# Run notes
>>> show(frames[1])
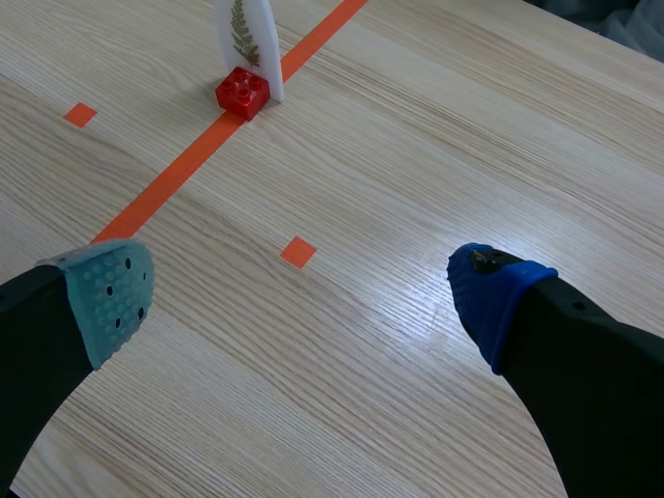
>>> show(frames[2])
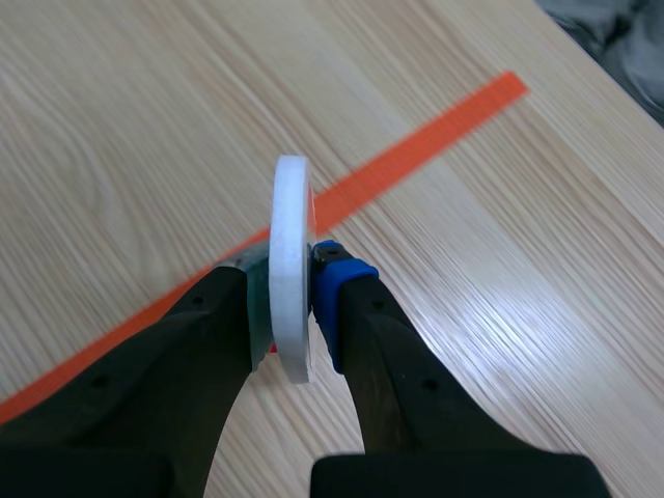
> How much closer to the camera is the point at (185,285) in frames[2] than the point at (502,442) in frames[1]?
2.5 inches
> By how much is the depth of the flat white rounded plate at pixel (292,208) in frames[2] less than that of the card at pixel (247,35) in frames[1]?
8.2 inches
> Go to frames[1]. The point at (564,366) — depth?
about 3.1 inches
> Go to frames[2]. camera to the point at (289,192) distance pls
about 4.0 inches
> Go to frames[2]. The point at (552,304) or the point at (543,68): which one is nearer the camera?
the point at (552,304)
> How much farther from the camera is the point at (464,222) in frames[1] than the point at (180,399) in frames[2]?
9.9 inches
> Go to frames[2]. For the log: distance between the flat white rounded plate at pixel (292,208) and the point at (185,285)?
about 4.8 inches
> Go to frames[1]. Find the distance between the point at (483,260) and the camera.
about 4.0 inches
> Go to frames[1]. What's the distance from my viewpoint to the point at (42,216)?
about 11.4 inches
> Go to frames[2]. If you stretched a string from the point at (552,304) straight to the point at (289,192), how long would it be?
about 7.8 inches
